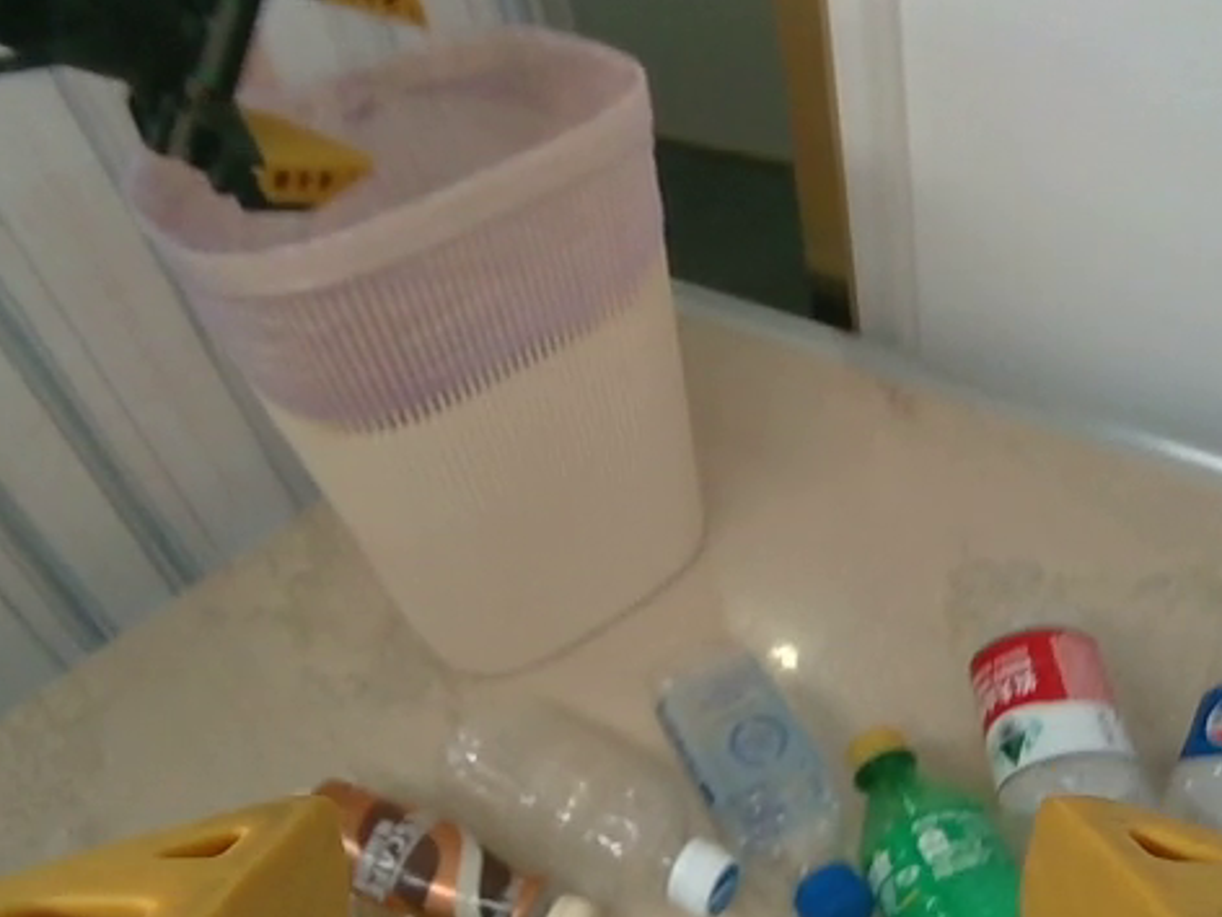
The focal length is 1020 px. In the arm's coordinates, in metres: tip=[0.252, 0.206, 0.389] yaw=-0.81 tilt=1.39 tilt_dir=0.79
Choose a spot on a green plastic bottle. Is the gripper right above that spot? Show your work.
Green plastic bottle: at (938, 869)
Spot straight below the gripper: below the image
Offset right in the image ≈ 0.049 m
Offset up in the image ≈ 0.179 m
Image right, in the arm's axes = (cos(yaw), sin(yaw)) = (cos(-0.81), sin(-0.81)) = (0.689, -0.724)
Image up, in the arm's axes = (-sin(yaw), cos(yaw)) = (0.724, 0.689)
Move = offset right × image right + offset up × image up = 0.049 × (0.689, -0.724) + 0.179 × (0.724, 0.689) = (0.163, 0.088) m
New position = tip + move = (0.252, 0.206) + (0.163, 0.088) = (0.415, 0.294) m
Length of the move = √(0.163² + 0.088²) = 0.185 m
Lined up (within 0.02 m)? 0.185 ≥ 0.02, so no
